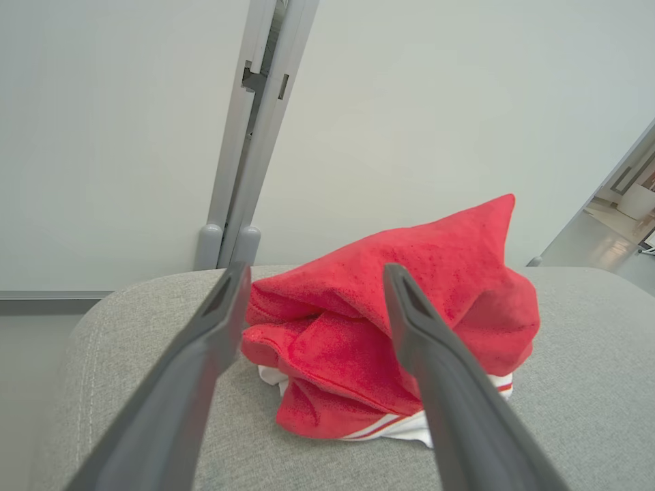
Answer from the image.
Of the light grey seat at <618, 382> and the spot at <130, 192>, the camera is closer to the light grey seat at <618, 382>.
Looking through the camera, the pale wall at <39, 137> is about 14.9 inches away.
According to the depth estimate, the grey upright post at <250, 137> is 19.5 inches from the camera.
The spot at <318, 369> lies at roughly 6.8 inches from the camera.
